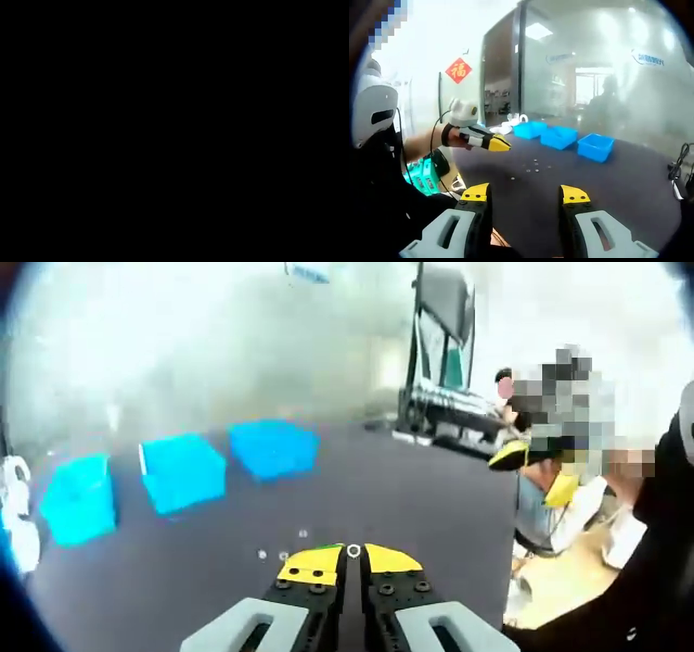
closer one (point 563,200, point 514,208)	Point 563,200
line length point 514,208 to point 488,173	5.7 inches
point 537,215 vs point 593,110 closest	Point 537,215
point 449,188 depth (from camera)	41.1 inches
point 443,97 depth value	52.4 inches
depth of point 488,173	11.7 inches
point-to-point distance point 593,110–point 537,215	26.1 inches
